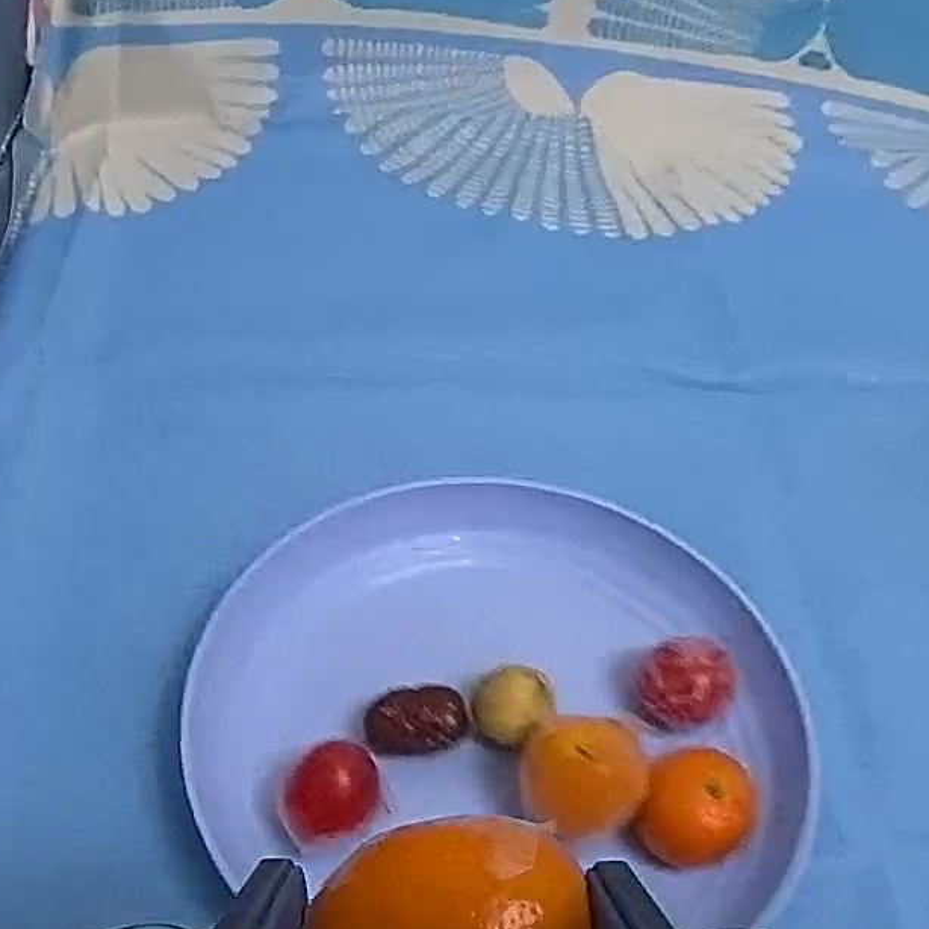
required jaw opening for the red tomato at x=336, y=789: 2.9 cm
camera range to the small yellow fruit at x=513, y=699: 34.9 cm
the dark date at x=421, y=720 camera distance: 34.7 cm
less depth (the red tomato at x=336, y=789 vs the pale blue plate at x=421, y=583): the red tomato
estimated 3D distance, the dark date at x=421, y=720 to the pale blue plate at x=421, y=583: 6.2 cm
